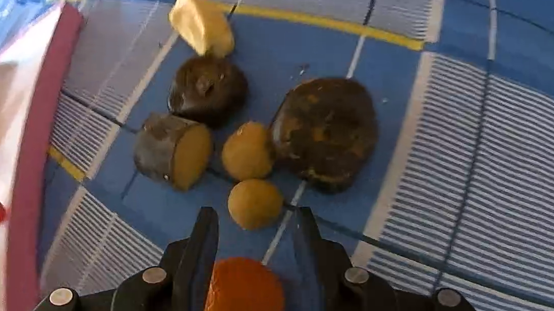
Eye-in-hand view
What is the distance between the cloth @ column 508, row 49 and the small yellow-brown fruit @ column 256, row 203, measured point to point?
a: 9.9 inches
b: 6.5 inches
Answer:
b
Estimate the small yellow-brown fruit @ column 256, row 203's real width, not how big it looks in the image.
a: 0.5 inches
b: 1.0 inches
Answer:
b
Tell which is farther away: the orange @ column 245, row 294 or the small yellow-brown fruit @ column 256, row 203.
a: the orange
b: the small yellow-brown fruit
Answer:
b
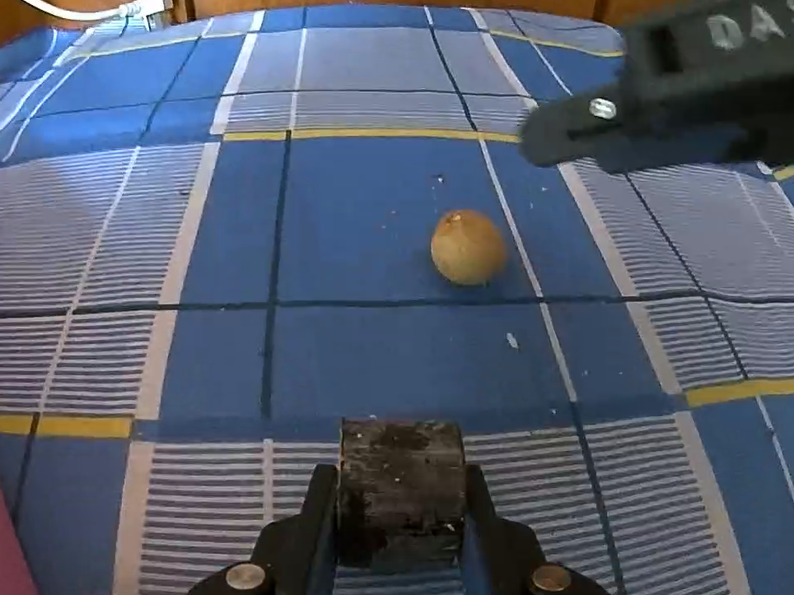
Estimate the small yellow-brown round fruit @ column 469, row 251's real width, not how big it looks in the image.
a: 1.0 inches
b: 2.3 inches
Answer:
a
